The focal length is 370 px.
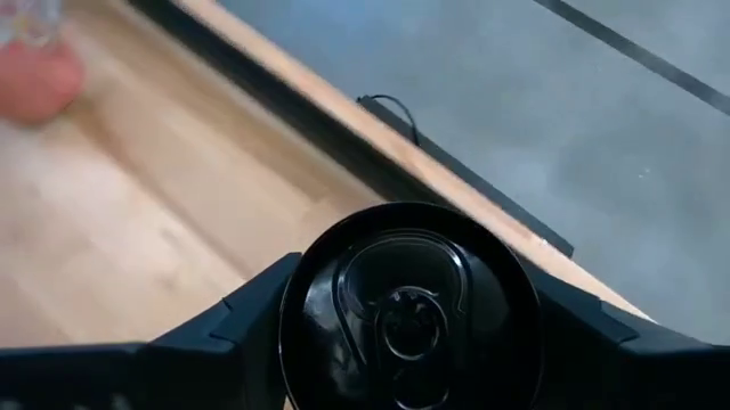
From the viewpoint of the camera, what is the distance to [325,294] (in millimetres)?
80

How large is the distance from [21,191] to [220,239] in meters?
0.14

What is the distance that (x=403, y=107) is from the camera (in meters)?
1.27

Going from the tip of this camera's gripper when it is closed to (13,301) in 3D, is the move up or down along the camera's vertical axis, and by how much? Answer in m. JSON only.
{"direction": "down", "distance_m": 0.039}

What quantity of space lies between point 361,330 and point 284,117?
214 mm

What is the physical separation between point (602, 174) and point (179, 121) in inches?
51.87

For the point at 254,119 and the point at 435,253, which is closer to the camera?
the point at 435,253

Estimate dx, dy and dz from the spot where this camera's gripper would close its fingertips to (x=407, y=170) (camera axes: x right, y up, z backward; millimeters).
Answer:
(13, 41, -138)

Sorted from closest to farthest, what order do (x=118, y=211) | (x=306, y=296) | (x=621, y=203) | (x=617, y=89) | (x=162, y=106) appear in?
(x=306, y=296), (x=118, y=211), (x=162, y=106), (x=621, y=203), (x=617, y=89)

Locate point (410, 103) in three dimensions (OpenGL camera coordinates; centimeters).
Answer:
(13.2, 35.2, -128.1)

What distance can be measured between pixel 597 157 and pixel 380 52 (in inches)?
32.90

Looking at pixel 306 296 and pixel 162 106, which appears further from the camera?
pixel 162 106

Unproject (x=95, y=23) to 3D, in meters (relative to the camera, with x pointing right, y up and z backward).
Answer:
(-0.215, 0.141, -0.283)

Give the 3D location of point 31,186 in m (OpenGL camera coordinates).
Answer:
(-0.225, 0.012, -0.241)

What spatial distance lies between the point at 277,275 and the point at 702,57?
191.2 cm

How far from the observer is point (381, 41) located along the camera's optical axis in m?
1.36

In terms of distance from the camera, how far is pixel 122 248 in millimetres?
231

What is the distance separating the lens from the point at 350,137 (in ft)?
0.83

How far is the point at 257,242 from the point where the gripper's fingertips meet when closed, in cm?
15.2

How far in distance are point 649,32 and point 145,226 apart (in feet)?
6.03

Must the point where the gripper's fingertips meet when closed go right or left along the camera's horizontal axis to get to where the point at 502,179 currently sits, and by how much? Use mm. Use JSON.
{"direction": "right", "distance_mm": 413}

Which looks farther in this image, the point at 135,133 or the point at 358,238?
the point at 135,133

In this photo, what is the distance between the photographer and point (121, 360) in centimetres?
3.6

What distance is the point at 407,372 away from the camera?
0.248 feet

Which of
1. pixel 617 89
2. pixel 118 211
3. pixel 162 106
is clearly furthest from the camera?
pixel 617 89

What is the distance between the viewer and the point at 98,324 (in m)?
0.22

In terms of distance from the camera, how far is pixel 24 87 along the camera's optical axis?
22.5 centimetres
